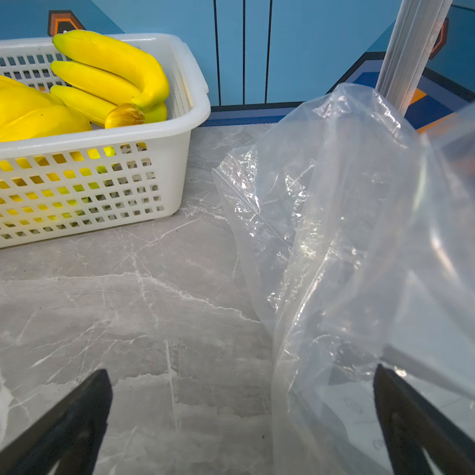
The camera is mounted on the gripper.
What planar move lines the claw up with the banana at (91, 48), no forward motion, in cm? Number only. Count left and up as positive.
[+17.7, +12.7]
Would moving the gripper 20 centimetres in its pointing direction leave it still before the banana at (91, 48)? (yes/no)
yes
